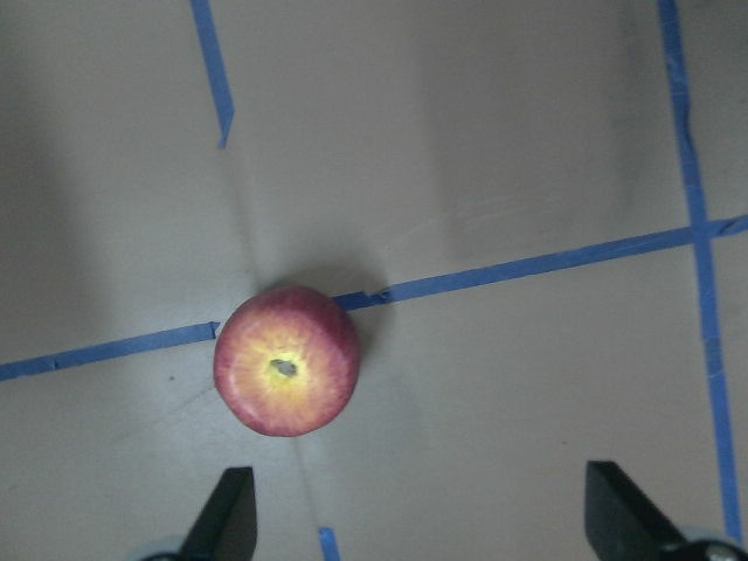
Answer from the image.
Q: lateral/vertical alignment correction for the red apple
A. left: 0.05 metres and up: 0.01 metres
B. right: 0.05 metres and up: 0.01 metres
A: A
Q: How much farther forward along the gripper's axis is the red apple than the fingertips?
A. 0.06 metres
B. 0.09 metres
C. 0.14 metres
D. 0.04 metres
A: B
